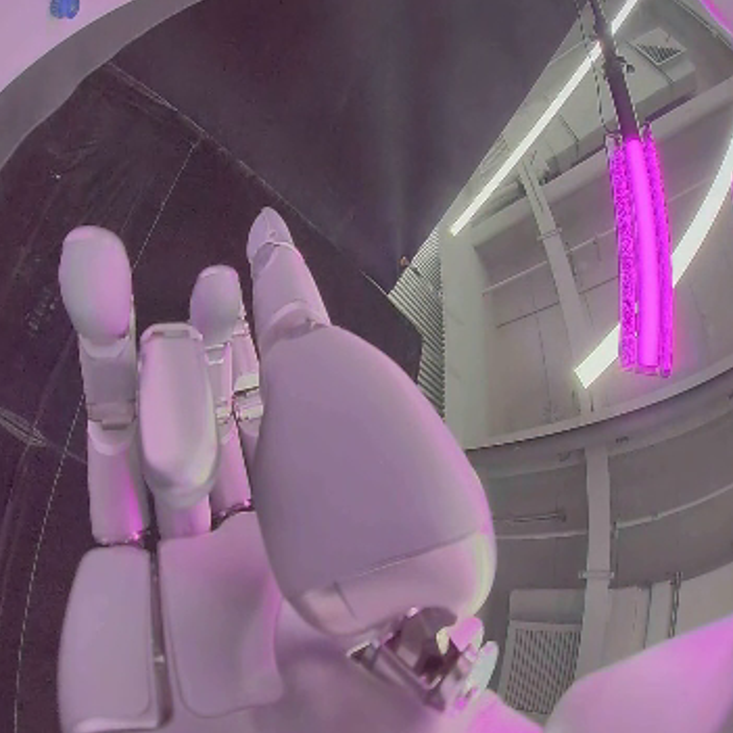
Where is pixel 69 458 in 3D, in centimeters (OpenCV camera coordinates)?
(-66.6, 19.5, 39.9)

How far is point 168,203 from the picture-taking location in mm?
590

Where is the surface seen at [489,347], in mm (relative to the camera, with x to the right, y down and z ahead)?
(1151, -123, 2544)

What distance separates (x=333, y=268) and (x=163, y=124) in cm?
71.9

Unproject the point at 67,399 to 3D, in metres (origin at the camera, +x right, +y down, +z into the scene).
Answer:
(-0.668, 0.081, 0.401)

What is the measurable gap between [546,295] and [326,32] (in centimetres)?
270.7

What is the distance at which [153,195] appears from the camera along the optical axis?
559 millimetres

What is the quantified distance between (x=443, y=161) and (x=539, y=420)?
6.149 feet

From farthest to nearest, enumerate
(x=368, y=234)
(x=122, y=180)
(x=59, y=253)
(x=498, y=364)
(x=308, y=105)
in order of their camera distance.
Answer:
(x=498, y=364)
(x=368, y=234)
(x=308, y=105)
(x=122, y=180)
(x=59, y=253)

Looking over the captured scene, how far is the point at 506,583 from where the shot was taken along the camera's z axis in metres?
1.910

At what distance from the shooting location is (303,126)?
2.632ft

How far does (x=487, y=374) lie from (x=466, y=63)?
194.2 centimetres

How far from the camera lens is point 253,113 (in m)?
0.718

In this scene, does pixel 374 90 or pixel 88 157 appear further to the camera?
pixel 374 90

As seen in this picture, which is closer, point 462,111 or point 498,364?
point 462,111

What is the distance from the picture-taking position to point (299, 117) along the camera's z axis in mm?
781

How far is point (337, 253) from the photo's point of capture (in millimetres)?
1042

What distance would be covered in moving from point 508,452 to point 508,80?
1.692 m

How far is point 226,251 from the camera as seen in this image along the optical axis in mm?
712

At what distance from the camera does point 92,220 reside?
0.436 metres

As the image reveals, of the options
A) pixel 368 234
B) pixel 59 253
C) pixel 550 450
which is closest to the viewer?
pixel 59 253

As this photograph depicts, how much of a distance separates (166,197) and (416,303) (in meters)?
1.404

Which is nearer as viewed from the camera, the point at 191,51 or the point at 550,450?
the point at 191,51
